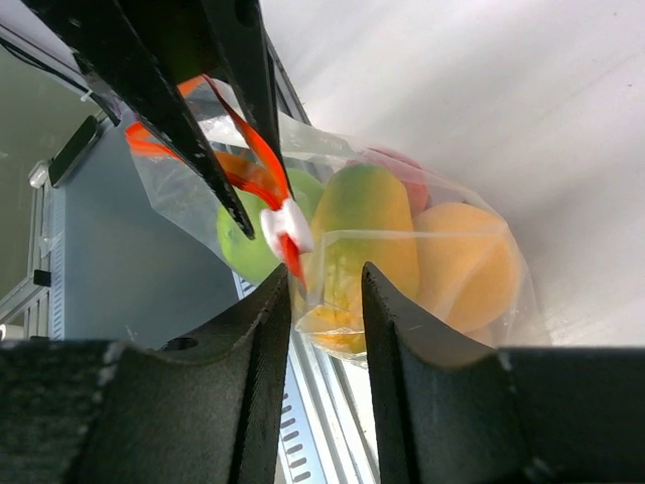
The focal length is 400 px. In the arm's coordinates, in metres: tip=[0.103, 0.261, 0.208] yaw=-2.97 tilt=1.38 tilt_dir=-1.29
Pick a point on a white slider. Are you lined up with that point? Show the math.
White slider: pixel (287, 221)
Where the gripper would land if lowered straight down: (455, 364)
Gap right in the picture ~ -0.018 m
Gap up in the picture ~ 0.033 m
Picture right, in the arm's axes = (cos(yaw), sin(yaw)) = (cos(-2.97), sin(-2.97)) = (-0.985, -0.171)
Picture up, in the arm's axes = (-sin(yaw), cos(yaw)) = (0.171, -0.985)
Move = gap right * picture right + gap up * picture up = -0.018 * (-0.985, -0.171) + 0.033 * (0.171, -0.985) = (0.023, -0.029) m
Target = tip + move = (0.103, 0.261) + (0.023, -0.029) = (0.126, 0.232) m
Length of the move = sqrt(0.023**2 + (-0.029)**2) = 0.037 m
Lined up (within 0.02 m)? 0.037 >= 0.02, so no
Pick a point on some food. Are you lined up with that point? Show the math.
Food: pixel (471, 267)
Where the gripper would land if lowered straight down: (455, 364)
Gap right in the picture ~ 0.033 m
Gap up in the picture ~ 0.050 m
Picture right, in the arm's axes = (cos(yaw), sin(yaw)) = (cos(-2.97), sin(-2.97)) = (-0.985, -0.171)
Picture up, in the arm's axes = (-sin(yaw), cos(yaw)) = (0.171, -0.985)
Move = gap right * picture right + gap up * picture up = 0.033 * (-0.985, -0.171) + 0.050 * (0.171, -0.985) = (-0.024, -0.055) m
Target = tip + move = (0.103, 0.261) + (-0.024, -0.055) = (0.079, 0.206) m
Length of the move = sqrt((-0.024)**2 + (-0.055)**2) = 0.060 m
Lined up (within 0.02 m)? 0.060 >= 0.02, so no
